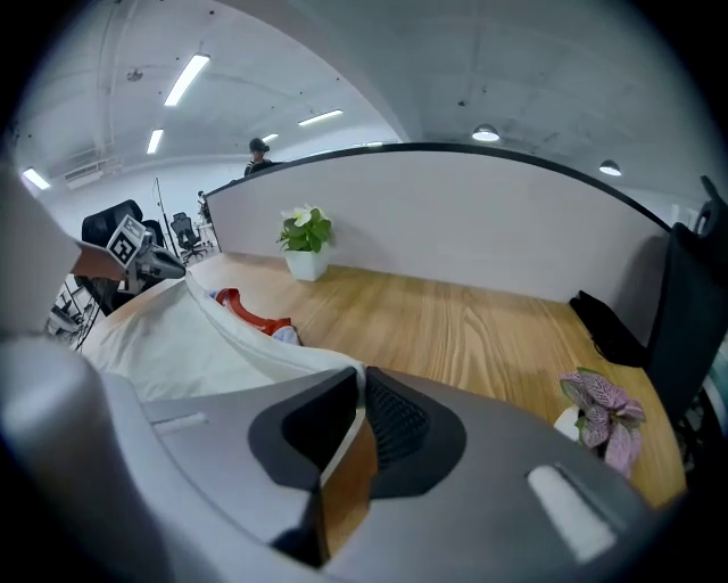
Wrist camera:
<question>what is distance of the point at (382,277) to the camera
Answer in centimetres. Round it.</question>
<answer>34 cm</answer>
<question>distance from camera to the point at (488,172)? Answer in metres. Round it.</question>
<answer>0.21 m</answer>
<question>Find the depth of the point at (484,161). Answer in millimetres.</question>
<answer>201 mm</answer>
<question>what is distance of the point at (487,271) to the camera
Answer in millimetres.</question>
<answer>280 mm</answer>
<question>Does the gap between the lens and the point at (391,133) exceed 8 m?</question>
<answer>No</answer>
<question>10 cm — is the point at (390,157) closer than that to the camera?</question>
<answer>No</answer>
